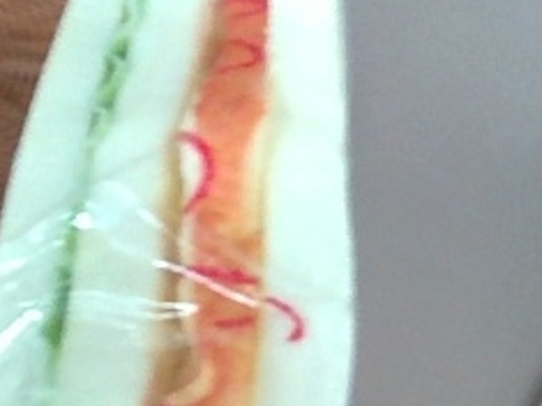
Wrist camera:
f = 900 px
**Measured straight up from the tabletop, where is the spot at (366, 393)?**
Approx. 0 millimeters

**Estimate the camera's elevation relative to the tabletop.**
Approx. 413 millimeters

